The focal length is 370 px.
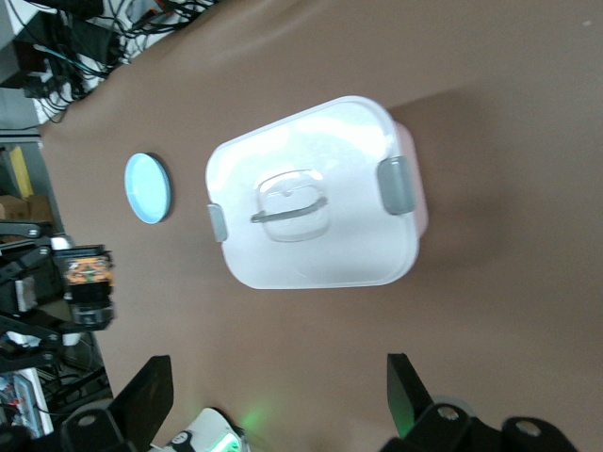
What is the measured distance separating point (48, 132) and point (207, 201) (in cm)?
81.3

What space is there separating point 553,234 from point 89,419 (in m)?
0.536

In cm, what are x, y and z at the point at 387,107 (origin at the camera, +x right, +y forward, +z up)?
(12.9, 56.1, 18.5)

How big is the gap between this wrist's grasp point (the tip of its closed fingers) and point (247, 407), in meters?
0.869

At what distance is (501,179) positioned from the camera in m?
0.492

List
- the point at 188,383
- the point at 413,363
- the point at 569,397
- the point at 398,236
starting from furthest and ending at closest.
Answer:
the point at 188,383 → the point at 413,363 → the point at 569,397 → the point at 398,236

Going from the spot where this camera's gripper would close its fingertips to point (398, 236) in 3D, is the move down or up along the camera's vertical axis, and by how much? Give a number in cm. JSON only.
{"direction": "up", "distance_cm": 4.9}

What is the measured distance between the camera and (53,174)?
4.239 ft

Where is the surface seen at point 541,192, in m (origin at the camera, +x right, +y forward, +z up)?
(0.308, 0.469, 0.045)

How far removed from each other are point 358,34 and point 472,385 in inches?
22.89

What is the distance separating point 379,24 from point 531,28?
0.204 meters

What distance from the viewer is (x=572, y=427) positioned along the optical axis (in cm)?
50.6

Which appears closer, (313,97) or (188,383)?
(313,97)

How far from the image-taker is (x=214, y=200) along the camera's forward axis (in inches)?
23.30

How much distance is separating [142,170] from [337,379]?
2.287 ft

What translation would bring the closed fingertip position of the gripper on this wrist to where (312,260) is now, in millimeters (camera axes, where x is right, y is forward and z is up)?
(23, 345, 14)

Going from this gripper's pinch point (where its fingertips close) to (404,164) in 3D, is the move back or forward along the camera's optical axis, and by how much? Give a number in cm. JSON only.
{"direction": "forward", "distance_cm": 24.9}

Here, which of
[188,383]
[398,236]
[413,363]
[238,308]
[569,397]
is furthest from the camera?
[188,383]

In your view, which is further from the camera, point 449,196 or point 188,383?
point 188,383

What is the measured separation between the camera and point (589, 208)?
44.4cm

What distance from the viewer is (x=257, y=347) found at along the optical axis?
0.852 m

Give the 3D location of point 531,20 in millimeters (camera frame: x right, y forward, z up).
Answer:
(276, 438, 251)

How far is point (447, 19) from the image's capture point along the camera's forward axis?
0.489 metres

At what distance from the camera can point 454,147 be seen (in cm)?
51.8

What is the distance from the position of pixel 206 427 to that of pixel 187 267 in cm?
42.4

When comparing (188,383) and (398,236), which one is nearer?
(398,236)

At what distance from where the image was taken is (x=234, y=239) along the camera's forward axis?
0.590 meters
